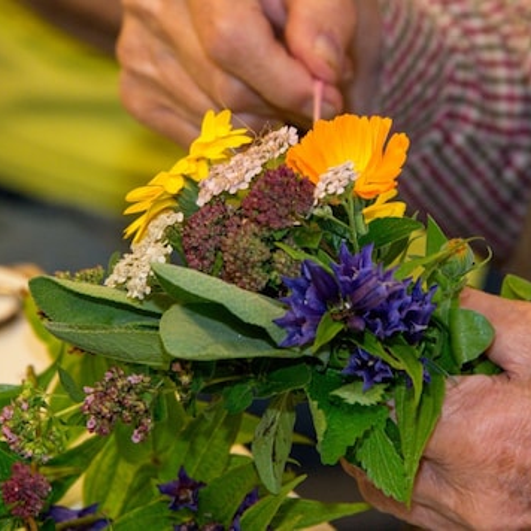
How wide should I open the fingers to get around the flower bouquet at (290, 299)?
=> 20.3 cm.
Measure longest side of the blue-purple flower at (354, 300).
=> 6.4 cm.
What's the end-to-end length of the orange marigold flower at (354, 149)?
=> 4.9 cm.
